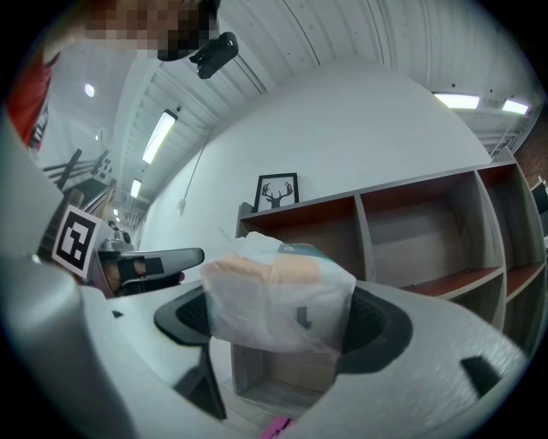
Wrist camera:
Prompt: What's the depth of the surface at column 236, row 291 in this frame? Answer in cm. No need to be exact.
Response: 6 centimetres

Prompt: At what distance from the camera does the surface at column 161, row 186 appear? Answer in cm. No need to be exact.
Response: 238 centimetres

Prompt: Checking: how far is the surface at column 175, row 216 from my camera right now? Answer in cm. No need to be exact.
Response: 115 centimetres

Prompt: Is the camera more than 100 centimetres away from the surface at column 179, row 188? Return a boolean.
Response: true

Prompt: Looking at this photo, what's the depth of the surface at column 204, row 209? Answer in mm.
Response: 816 millimetres

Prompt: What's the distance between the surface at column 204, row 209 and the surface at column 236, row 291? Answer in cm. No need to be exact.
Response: 89 centimetres

